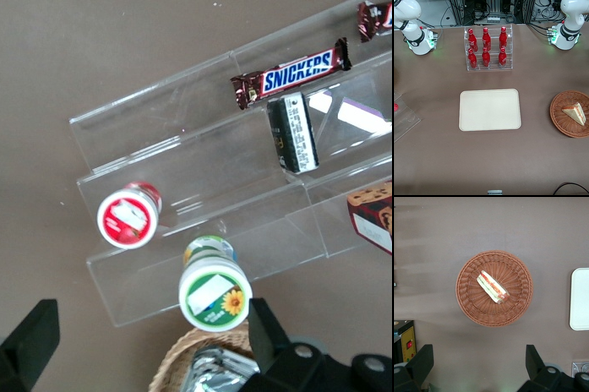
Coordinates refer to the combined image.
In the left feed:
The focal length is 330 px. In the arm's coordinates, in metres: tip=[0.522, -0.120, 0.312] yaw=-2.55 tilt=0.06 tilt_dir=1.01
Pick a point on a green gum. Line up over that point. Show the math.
Green gum: at (215, 288)
Spot straight below the gripper: (181, 193)
Offset right in the image ≈ 0.033 m
Offset up in the image ≈ -0.033 m
Image right, in the arm's axes = (cos(yaw), sin(yaw)) = (cos(-2.55), sin(-2.55)) = (-0.830, -0.558)
Image up, in the arm's axes = (-sin(yaw), cos(yaw)) = (0.558, -0.830)
Move = offset right × image right + offset up × image up = 0.033 × (-0.830, -0.558) + (-0.033) × (0.558, -0.830) = (-0.046, 0.009) m
New position = tip + move = (0.522, -0.120) + (-0.046, 0.009) = (0.476, -0.111) m
Distance to move = √((-0.046)² + 0.009²) = 0.047 m
Already lined up (within 0.02 m)? 0.047 ≥ 0.02, so no
